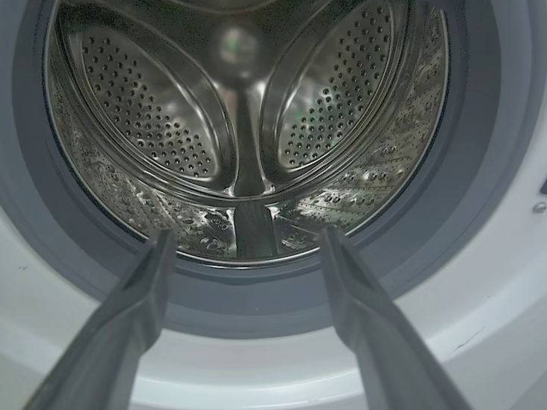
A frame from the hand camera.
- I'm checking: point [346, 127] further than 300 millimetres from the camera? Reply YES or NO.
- YES
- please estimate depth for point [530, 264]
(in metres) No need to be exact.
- The depth is 0.29 metres.
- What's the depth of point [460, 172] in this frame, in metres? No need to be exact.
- Somewhere near 0.26 metres.
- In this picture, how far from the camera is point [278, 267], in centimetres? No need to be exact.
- Somewhere near 37 centimetres.
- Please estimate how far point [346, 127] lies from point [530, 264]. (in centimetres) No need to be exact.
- Straight line: 43 centimetres.
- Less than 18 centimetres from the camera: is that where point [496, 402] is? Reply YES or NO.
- NO
